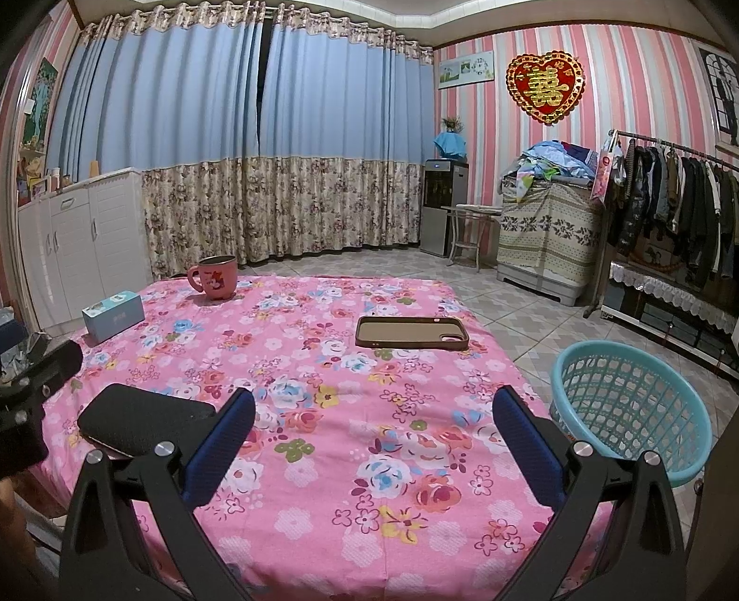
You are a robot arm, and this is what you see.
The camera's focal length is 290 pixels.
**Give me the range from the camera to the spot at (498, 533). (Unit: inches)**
5.1

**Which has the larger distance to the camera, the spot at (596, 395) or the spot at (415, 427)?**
spot at (596, 395)

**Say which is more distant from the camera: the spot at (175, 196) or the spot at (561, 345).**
spot at (175, 196)

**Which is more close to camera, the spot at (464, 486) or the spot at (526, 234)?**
spot at (464, 486)

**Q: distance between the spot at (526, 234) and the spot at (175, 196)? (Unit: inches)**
108.3

